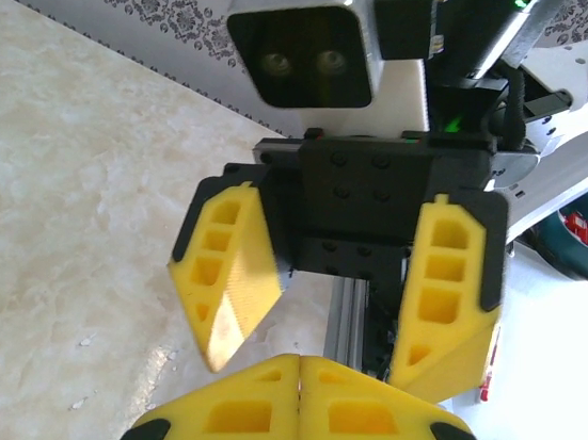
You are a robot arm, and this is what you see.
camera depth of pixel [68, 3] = 67.2 cm
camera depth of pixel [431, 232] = 12.7 cm
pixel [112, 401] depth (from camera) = 33.0 cm
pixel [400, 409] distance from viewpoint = 6.8 cm
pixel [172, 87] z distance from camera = 65.1 cm
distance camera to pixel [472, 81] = 20.3 cm
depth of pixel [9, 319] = 33.8 cm
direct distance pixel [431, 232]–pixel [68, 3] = 76.3 cm
